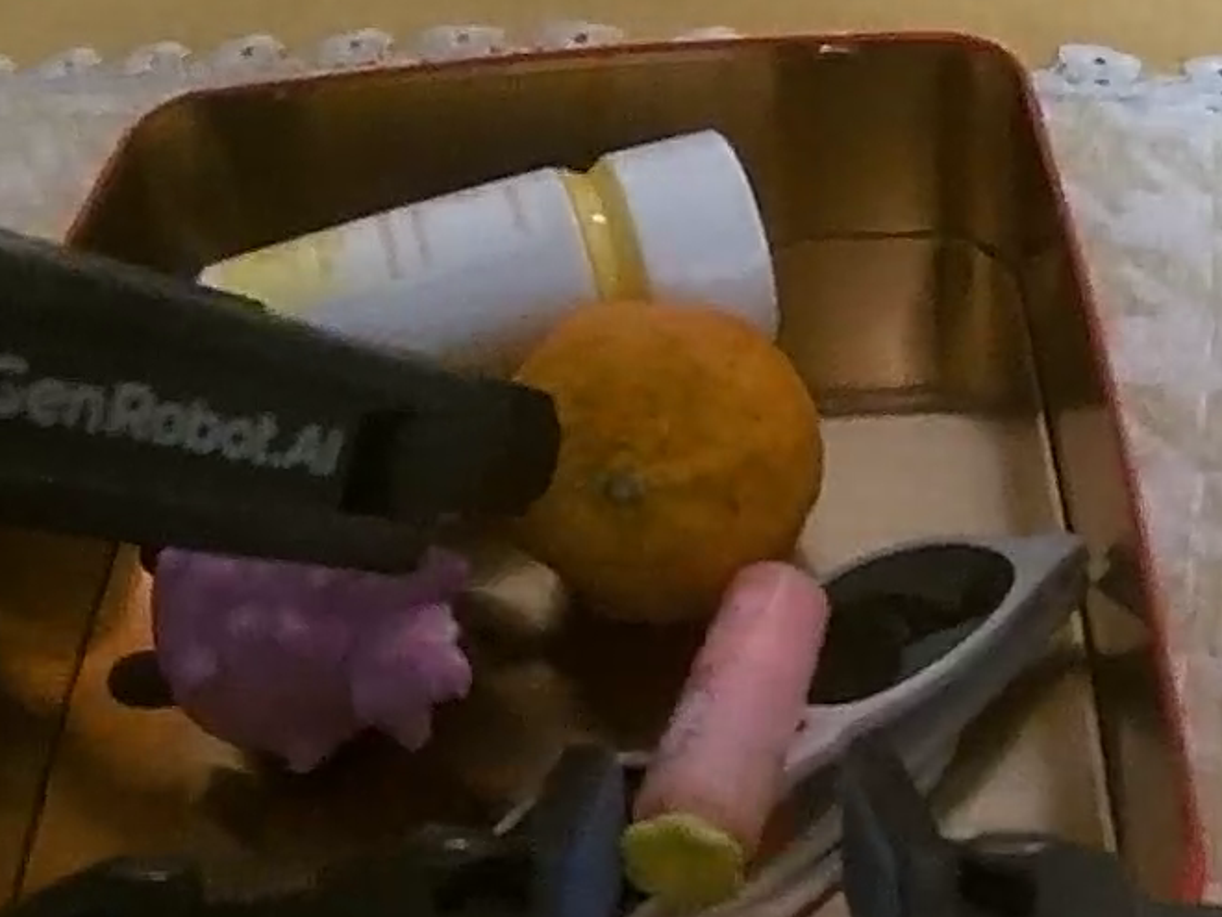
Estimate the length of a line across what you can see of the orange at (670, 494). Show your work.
Actual size ≈ 5.0 cm
Edges: (670, 304), (670, 623)
Size in pixels = 623 − 304 = 319 px
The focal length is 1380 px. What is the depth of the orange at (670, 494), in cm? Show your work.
Depth = focal length × actual size ÷ size in pixels = 1380 × 5.0 ÷ 319 = 21.6 cm
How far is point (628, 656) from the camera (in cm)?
23.1
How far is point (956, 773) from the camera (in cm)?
21.7
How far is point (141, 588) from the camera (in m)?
0.252
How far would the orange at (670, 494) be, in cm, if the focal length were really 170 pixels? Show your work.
Depth = focal length × actual size ÷ size in pixels = 170 × 5.0 ÷ 319 = 2.7 cm
